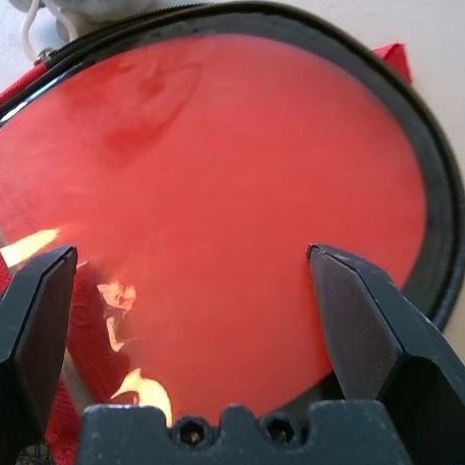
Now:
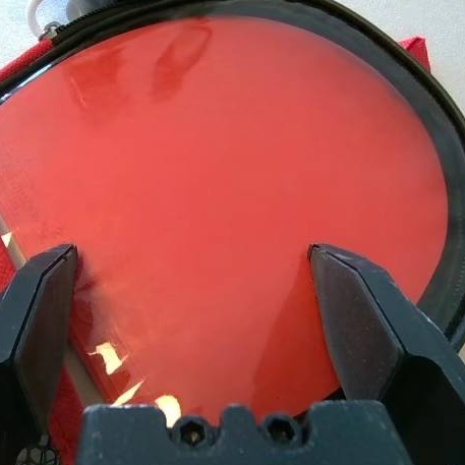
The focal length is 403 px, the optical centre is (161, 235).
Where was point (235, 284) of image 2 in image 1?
[216, 287]
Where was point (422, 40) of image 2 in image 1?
[401, 46]
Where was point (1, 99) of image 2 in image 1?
[0, 121]
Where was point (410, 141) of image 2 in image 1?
[388, 145]
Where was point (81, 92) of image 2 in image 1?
[72, 111]
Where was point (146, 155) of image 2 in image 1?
[131, 168]
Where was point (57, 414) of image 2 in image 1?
hidden
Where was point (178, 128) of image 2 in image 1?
[162, 141]
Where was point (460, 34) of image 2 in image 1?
[440, 37]
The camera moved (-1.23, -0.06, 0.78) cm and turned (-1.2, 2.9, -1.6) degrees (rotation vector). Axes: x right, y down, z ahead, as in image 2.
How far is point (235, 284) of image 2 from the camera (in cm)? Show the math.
Same point in image 1: (216, 287)
Lens distortion: small
Corrected for the turn = (216, 287) rotated by (1.2, -2.9, 1.6) degrees = (194, 279)
Shift in x = 194 - 235 = -41 px
Pixels from centre = 194 - 161 = 33 px
Depth = (focal length × move right - pixels from centre × move ahead) / shift = (403 × (-1.23) - 33 × 0.78) / (-41) = (-495.69 - 25.74) / (-41) = -521.43 / (-41) = 12.7 cm
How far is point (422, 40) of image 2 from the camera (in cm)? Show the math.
Same point in image 1: (401, 46)
Lens distortion: small
Corrected for the turn = (401, 46) rotated by (1.2, -2.9, 1.6) degrees = (381, 48)
Shift in x = 381 - 422 = -41 px
Pixels from centre = 381 - 161 = 220 px
Depth = (focal length × move right - pixels from centre × move ahead) / shift = (403 × (-1.23) - 220 × 0.78) / (-41) = (-495.69 - 171.6) / (-41) = -667.29 / (-41) = 16.3 cm
